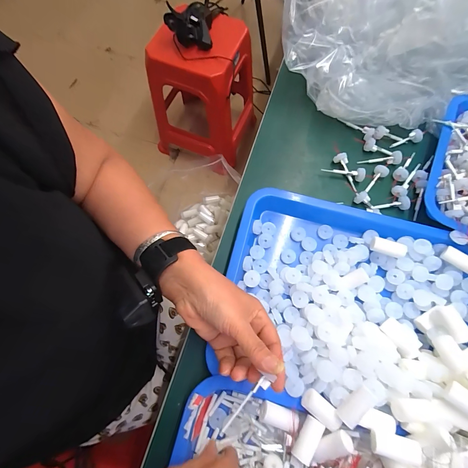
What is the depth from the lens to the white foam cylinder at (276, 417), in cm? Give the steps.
Opposite edges: (260, 410), (299, 424)
Actual size across the line of sight ≈ 4.7 cm
Apparent size = √((299 - 260)² + (424 - 410)²) = 41 px
Focal length ≈ 260 px
Distance from the camera = focal length · actual size / apparent size = 260 · 4.7 / 41 = 29.8 cm
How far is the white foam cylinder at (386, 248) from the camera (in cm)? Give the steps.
Opposite edges: (371, 242), (406, 253)
Actual size across the line of sight ≈ 5.1 cm
Apparent size = √((406 - 371)² + (253 - 242)²) = 37 px
Distance from the camera = focal length · actual size / apparent size = 260 · 5.1 / 37 = 35.8 cm
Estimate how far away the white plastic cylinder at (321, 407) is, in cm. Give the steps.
Opposite edges: (303, 394), (340, 427)
Actual size across the line of sight ≈ 5.3 cm
Apparent size = √((340 - 303)² + (427 - 394)²) = 50 px
Distance from the camera = focal length · actual size / apparent size = 260 · 5.3 / 50 = 27.6 cm
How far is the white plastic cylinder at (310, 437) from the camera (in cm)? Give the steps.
Opposite edges: (317, 420), (299, 461)
Actual size across the line of sight ≈ 4.6 cm
Apparent size = √((317 - 299)² + (461 - 420)²) = 45 px
Distance from the camera = focal length · actual size / apparent size = 260 · 4.6 / 45 = 26.6 cm
